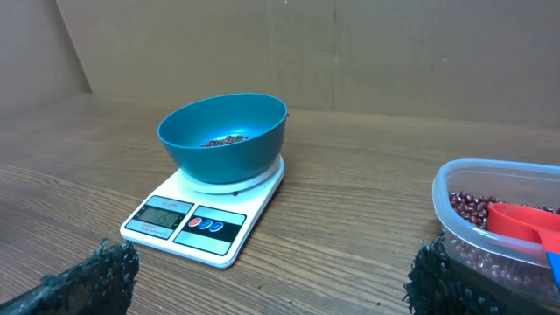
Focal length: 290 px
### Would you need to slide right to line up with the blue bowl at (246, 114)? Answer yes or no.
no

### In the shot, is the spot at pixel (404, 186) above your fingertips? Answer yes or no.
Yes.

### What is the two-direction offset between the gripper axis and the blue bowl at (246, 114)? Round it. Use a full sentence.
To center the blue bowl at (246, 114) on the tool axis, the gripper moves 5 cm to the left and 5 cm down.

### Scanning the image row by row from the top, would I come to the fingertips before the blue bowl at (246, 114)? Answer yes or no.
No.

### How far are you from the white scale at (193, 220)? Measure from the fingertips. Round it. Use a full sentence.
From the end effector fingertips to the white scale at (193, 220) it is 26 cm.

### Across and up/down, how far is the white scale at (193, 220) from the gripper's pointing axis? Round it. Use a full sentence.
The alignment correction needed for the white scale at (193, 220) in the end effector's frame is 10 cm to the left and 14 cm down.

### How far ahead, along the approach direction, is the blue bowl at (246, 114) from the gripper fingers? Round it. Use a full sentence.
For the fingertips to be even with the blue bowl at (246, 114), the arm must advance 36 cm.

